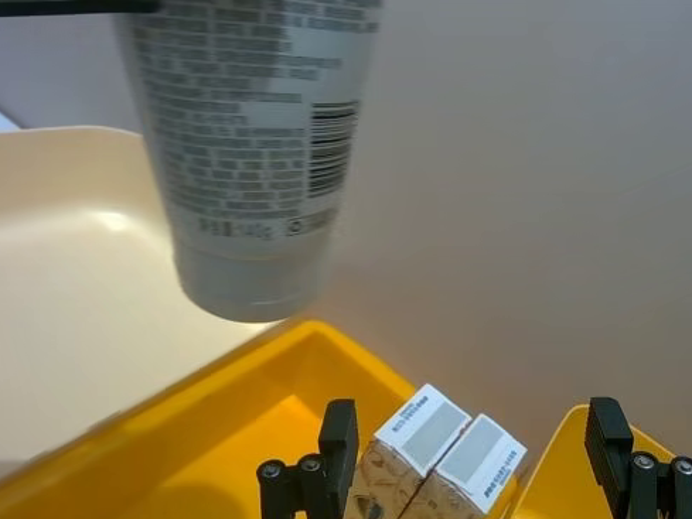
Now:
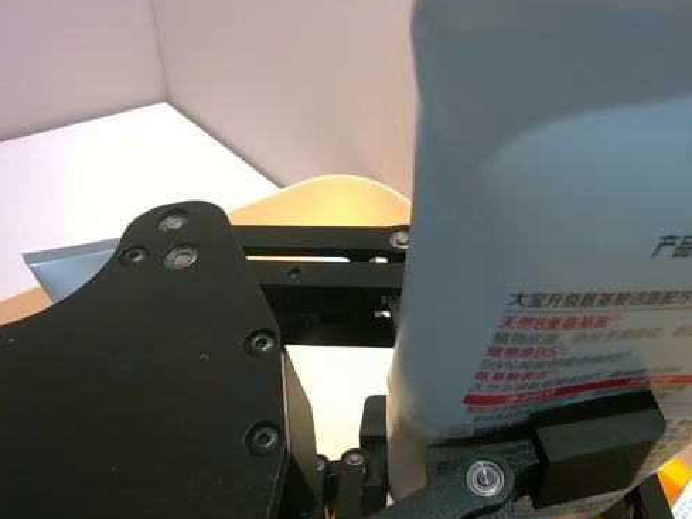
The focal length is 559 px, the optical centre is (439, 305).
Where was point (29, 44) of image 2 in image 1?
out of view
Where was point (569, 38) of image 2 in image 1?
out of view
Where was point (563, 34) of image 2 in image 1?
out of view
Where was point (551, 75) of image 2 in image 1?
out of view
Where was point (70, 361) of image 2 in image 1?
out of view
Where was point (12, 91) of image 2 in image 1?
out of view
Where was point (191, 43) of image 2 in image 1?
out of view
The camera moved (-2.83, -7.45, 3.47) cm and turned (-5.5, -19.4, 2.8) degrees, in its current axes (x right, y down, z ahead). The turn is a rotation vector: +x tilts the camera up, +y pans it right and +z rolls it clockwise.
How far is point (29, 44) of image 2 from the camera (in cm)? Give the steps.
Same point in image 1: out of view, so can't triangulate
Estimated depth: about 53.8 cm
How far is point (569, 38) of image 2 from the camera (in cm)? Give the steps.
Same point in image 1: out of view, so can't triangulate
Estimated depth: about 4.3 cm
